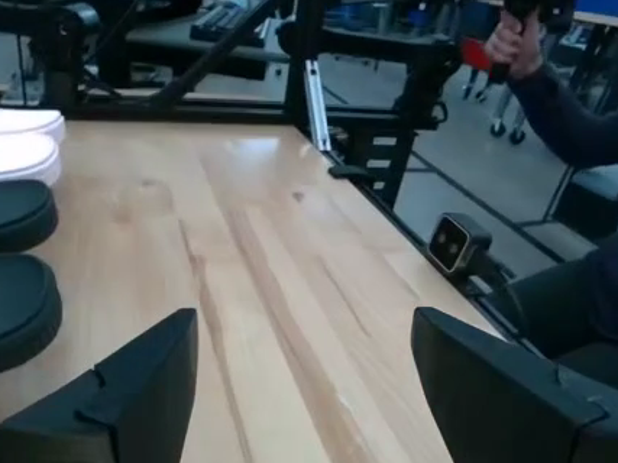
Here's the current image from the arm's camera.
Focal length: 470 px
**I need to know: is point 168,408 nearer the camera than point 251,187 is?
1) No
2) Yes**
2)

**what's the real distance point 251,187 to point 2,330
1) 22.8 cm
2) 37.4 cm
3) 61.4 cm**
2)

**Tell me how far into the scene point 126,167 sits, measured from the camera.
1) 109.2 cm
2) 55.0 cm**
2)

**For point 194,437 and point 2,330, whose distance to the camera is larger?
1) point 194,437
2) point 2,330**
1)

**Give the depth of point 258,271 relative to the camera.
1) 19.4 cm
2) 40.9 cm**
2)

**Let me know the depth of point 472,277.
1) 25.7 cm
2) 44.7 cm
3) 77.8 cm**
2)

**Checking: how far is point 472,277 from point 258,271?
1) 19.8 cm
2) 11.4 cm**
1)

